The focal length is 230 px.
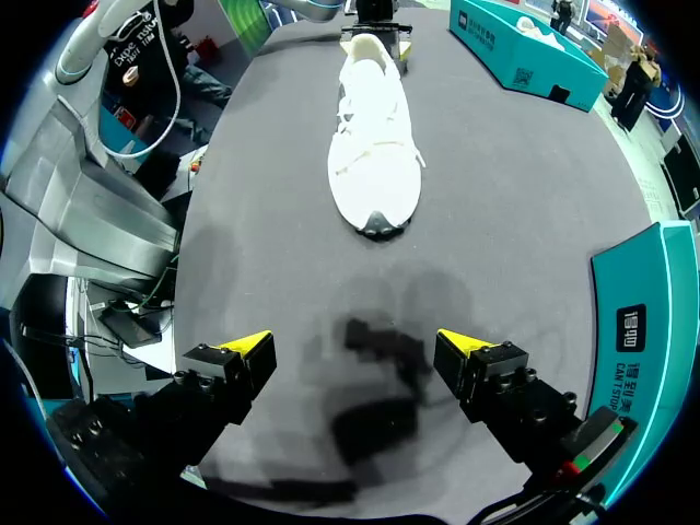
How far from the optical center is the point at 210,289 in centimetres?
27.4

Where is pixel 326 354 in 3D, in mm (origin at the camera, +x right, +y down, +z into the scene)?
(-31, 110, 229)

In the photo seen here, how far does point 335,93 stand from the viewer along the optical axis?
13.72 inches

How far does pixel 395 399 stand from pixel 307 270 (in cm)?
17.3

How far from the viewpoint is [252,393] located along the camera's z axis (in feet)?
0.254

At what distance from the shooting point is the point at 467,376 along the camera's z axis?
0.075 meters

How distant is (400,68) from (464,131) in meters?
0.187

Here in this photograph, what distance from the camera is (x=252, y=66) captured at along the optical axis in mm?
469

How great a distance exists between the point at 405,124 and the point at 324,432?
35.8 centimetres

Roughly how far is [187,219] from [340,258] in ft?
0.937

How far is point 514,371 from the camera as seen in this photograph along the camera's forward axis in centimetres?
6.2

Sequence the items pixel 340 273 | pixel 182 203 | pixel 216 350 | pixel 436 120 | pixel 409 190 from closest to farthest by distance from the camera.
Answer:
1. pixel 216 350
2. pixel 409 190
3. pixel 340 273
4. pixel 436 120
5. pixel 182 203

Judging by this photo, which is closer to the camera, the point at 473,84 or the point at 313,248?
the point at 313,248

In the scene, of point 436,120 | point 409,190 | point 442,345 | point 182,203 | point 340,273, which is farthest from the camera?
point 182,203

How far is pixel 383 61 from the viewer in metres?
0.241

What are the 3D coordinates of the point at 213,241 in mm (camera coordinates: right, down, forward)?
(-207, -15, 295)

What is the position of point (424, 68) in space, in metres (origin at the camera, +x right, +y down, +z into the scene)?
(0.141, -0.371, 0.345)

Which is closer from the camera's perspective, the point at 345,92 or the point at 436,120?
the point at 345,92

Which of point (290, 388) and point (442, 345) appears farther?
point (290, 388)

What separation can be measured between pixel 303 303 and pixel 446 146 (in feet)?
0.910

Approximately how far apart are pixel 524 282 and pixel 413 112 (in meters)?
0.290

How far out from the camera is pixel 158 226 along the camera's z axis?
1.631 feet

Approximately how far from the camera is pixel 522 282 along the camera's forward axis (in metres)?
0.215
